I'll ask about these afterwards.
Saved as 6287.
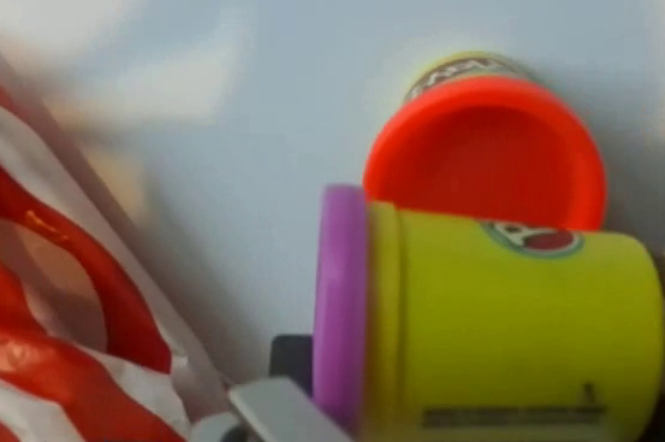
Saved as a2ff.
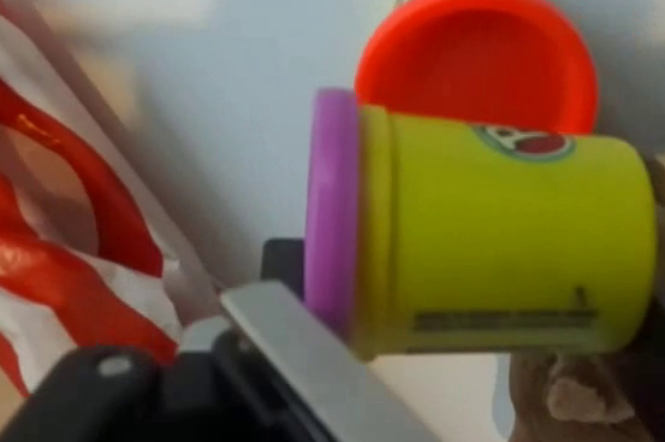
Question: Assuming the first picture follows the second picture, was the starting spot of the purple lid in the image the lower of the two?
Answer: no

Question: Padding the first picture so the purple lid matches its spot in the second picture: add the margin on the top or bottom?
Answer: bottom

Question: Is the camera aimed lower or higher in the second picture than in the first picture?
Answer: lower

